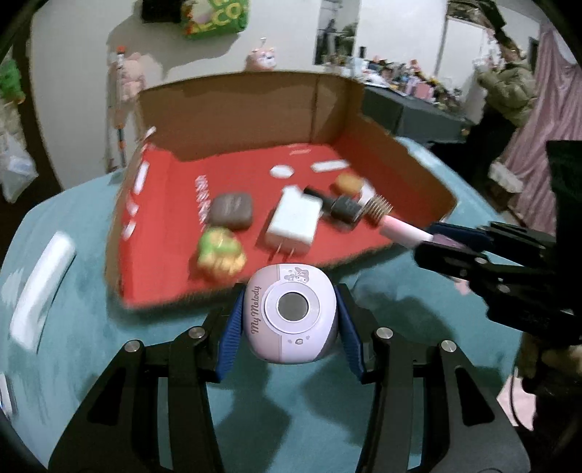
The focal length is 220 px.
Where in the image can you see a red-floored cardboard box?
[334, 105]

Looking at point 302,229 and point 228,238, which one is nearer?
point 228,238

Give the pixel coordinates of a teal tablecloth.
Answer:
(72,320)

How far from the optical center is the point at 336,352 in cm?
16.1

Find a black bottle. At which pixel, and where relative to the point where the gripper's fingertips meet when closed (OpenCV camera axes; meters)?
(338, 205), offset (0.056, -0.065, 0.119)

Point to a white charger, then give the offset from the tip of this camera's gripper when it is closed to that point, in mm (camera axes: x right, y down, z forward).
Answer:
(292, 220), offset (4, -46, 86)

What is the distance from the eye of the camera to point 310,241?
0.679ft

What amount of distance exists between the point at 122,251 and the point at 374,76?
148.4 centimetres

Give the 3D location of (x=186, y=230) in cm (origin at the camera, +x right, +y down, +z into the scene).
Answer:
(-11.3, -0.2, 23.0)

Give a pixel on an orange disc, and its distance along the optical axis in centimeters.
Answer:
(349, 183), 29.0 centimeters

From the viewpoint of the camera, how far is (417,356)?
65mm

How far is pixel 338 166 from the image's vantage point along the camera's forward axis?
35.3cm

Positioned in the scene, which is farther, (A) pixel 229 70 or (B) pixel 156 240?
(A) pixel 229 70

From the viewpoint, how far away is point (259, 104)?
308mm

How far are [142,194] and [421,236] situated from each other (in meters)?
0.283

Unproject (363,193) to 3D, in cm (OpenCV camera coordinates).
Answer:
(10.6, -5.5, 30.6)

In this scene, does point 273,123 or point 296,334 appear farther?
point 273,123

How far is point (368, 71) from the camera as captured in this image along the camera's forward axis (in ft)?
3.553

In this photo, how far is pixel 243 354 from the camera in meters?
0.154

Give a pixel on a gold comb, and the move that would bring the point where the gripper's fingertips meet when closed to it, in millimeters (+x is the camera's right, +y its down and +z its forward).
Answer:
(378, 205), offset (108, -67, 125)

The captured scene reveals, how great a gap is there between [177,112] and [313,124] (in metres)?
0.228

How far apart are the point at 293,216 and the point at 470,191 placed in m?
0.424

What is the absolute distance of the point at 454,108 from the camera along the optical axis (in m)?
1.108
